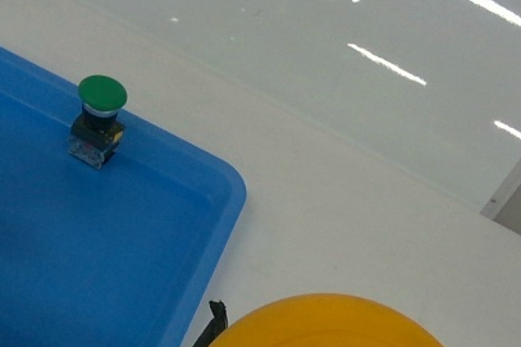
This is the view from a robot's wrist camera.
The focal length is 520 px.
Can the hand, opened 7.9 cm, get around the green button? Reply YES or NO.

YES.

What distance separates the green button from the camera (cm)? Number only.

40.0

